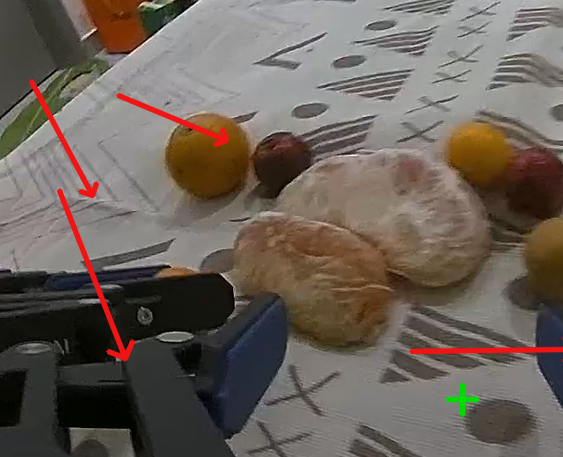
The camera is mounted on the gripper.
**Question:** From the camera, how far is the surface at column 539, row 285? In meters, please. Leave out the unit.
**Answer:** 0.187

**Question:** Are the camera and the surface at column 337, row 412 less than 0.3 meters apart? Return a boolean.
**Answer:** True

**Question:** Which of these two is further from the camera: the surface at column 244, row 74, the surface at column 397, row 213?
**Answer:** surface at column 244, row 74

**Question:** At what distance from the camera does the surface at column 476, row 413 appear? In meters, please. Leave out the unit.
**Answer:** 0.173

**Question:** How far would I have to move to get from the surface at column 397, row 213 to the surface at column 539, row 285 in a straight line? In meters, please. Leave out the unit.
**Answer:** 0.060

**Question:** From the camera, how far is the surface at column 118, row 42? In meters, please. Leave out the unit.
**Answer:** 2.591

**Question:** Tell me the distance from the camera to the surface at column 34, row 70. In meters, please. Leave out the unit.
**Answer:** 2.736

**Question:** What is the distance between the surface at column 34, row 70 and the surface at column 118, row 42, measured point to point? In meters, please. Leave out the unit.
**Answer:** 0.461

